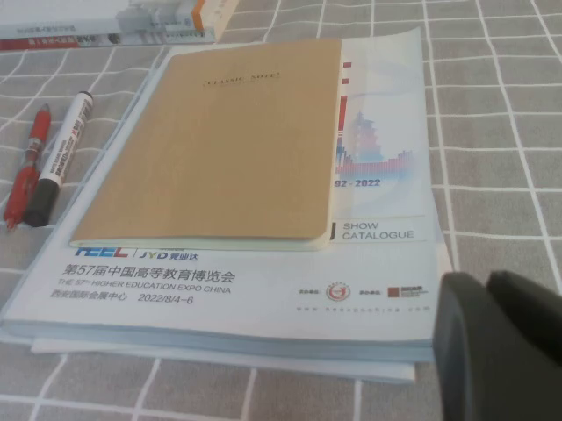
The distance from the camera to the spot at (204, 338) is 0.253 m.
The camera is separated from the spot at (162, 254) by 0.289 m.
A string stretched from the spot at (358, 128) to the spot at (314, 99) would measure 0.043 m.
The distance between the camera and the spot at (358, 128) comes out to 0.347 m.
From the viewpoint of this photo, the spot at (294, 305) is 0.253 m away.
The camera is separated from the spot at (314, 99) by 0.371 m.
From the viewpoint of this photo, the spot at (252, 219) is 0.293 m away.
